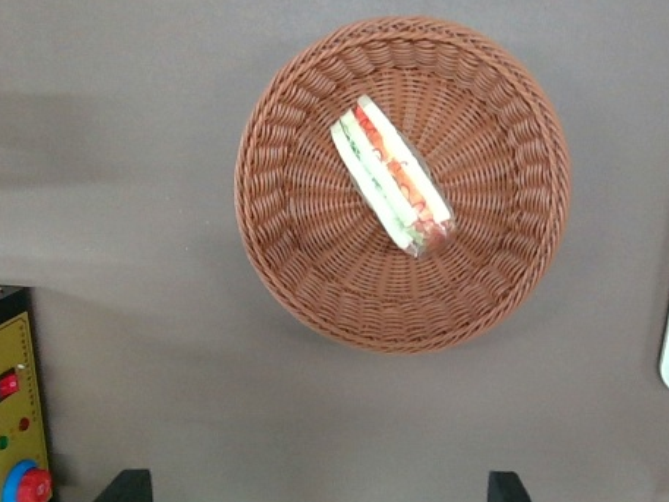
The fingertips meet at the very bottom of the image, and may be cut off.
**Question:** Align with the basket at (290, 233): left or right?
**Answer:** Left.

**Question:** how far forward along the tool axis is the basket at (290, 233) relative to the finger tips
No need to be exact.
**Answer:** 16 in.

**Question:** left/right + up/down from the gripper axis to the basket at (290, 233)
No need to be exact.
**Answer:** 2 in left; 2 in up.

